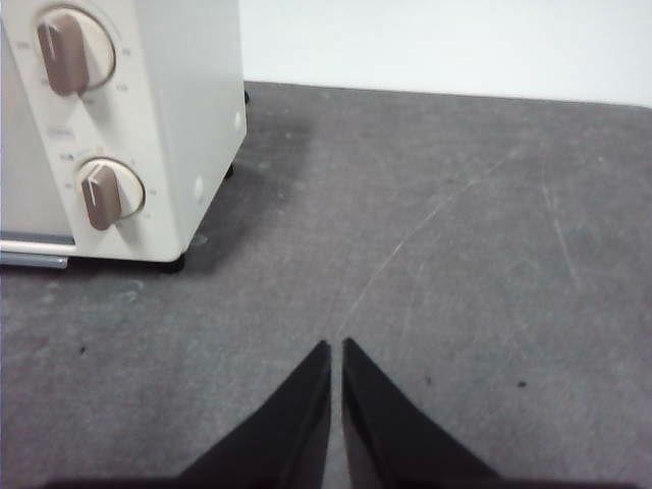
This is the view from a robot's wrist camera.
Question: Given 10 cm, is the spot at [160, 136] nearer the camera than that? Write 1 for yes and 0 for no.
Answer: 0

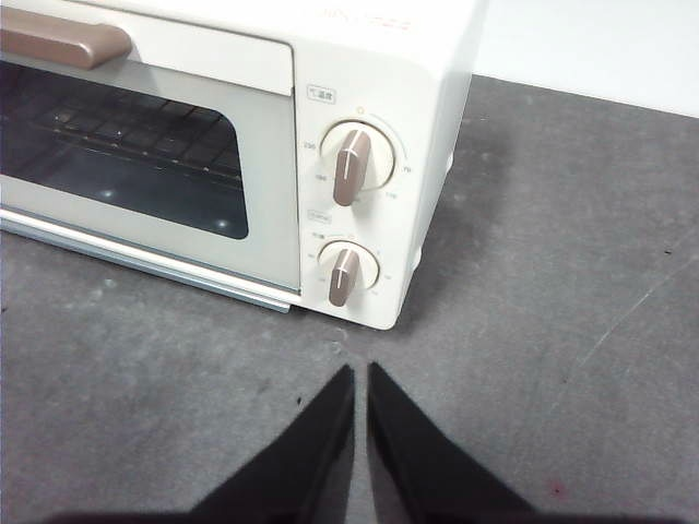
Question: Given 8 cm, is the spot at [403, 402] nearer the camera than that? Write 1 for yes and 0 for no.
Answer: 0

